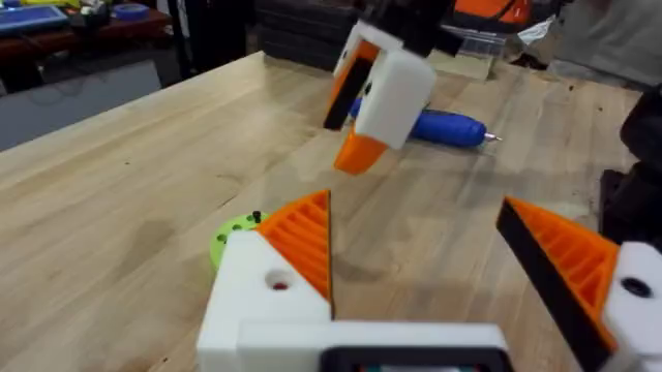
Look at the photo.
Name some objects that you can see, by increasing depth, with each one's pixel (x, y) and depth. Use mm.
- green plastic disc: [242, 222]; 387 mm
- blue electric screwdriver: [459, 130]; 543 mm
- black case: [314, 33]; 759 mm

